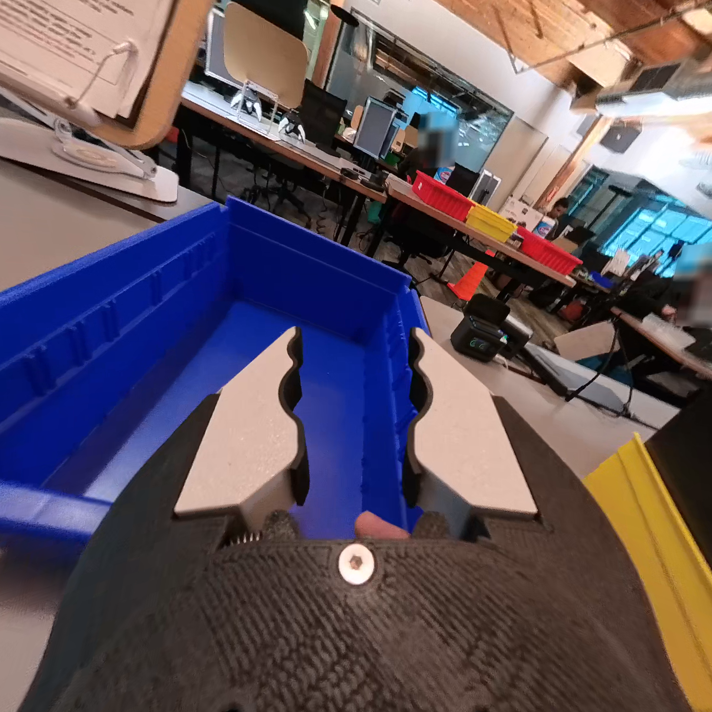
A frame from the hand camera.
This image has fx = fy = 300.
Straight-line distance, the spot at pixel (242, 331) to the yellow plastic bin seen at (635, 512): 390 millimeters.
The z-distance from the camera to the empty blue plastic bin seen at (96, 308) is 160 millimeters.
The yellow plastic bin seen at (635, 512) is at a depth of 250 millimeters.
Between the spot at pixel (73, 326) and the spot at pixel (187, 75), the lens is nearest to the spot at pixel (73, 326).
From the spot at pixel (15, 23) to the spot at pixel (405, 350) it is 518 millimeters.
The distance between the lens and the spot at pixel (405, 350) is 267 millimeters.
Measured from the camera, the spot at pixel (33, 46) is 310 millimeters away.
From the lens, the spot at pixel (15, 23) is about 306 millimeters away.
